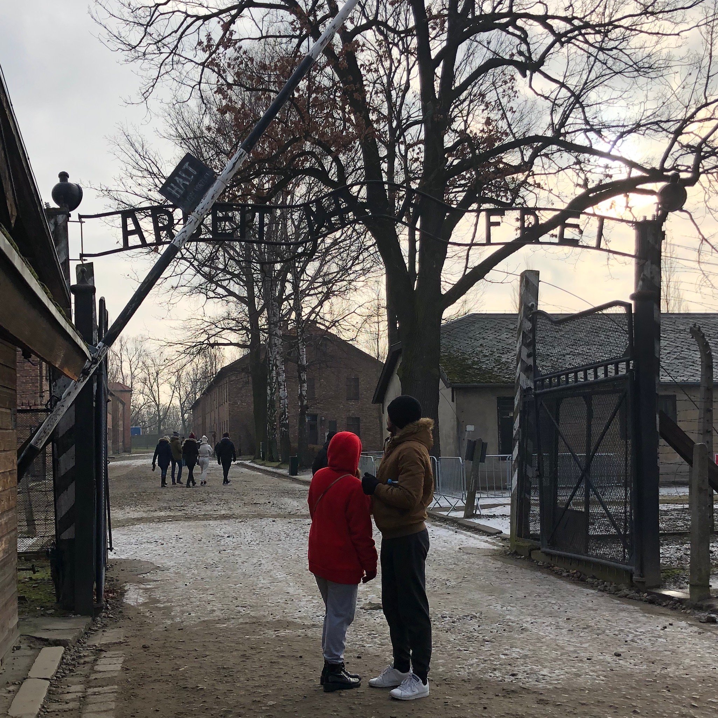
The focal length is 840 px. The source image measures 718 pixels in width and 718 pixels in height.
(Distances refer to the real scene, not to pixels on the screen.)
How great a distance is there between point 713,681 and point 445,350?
927 inches

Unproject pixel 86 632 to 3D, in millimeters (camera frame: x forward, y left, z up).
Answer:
(7340, 2385, -2393)

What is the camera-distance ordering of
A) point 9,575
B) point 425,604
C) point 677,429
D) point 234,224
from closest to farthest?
point 425,604, point 9,575, point 677,429, point 234,224

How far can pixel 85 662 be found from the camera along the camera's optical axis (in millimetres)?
6402

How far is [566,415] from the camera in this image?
10602mm

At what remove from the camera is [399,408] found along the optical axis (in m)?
5.59

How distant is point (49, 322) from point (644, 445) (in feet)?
20.9

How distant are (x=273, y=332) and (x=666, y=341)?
632 inches

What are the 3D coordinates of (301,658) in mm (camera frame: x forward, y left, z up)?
(6363, 437, -2271)

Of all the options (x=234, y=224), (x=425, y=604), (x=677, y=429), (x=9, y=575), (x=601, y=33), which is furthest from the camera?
(x=601, y=33)

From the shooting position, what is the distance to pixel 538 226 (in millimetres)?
13961

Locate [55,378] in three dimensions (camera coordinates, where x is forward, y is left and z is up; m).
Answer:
(8.45, 3.05, -0.19)

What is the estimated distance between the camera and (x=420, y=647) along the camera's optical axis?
5.33 m

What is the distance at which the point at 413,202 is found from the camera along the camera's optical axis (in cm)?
1508

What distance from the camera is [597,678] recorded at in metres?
5.69

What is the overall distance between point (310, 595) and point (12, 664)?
134 inches

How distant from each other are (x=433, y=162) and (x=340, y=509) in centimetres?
1439

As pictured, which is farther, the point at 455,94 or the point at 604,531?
the point at 455,94

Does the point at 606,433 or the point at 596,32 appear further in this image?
the point at 596,32

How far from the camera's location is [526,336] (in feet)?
39.2

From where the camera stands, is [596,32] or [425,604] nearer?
[425,604]

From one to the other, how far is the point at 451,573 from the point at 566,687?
4.77 metres

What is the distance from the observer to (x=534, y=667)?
5965 millimetres
